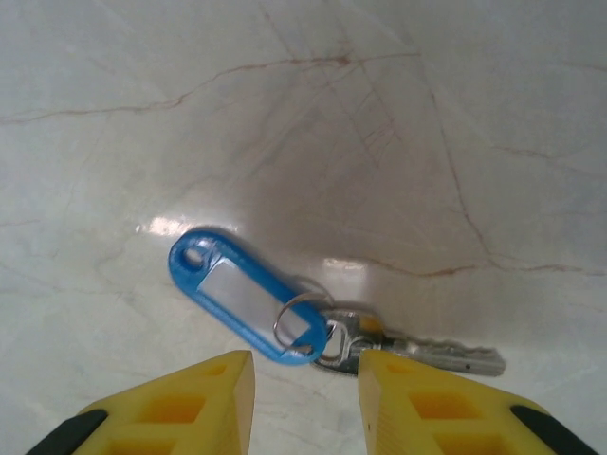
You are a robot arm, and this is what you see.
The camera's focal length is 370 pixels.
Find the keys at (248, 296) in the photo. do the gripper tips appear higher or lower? lower
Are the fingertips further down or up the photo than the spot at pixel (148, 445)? up
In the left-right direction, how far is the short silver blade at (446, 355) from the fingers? 3.8 cm to the right
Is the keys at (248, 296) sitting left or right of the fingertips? left
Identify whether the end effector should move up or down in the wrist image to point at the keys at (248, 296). up
